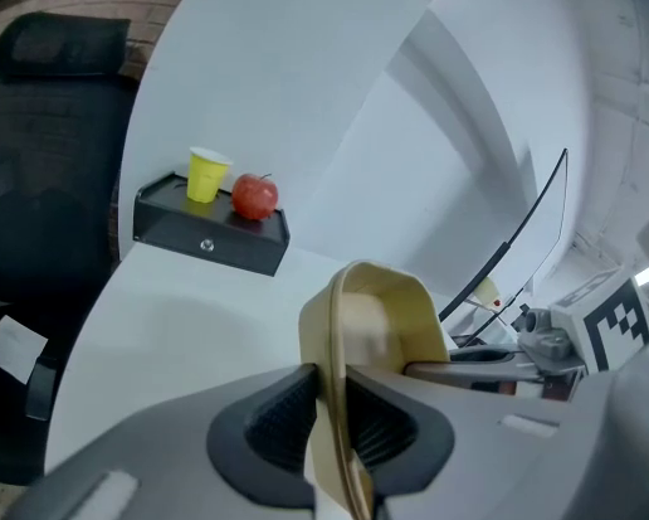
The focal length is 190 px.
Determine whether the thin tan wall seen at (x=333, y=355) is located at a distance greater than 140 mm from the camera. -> no
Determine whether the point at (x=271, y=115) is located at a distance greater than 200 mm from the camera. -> yes
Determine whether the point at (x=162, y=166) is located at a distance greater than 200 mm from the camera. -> yes
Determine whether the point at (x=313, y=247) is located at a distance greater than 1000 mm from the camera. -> no
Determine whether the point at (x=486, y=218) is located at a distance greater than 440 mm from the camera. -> yes
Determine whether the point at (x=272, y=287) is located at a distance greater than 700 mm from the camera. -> no
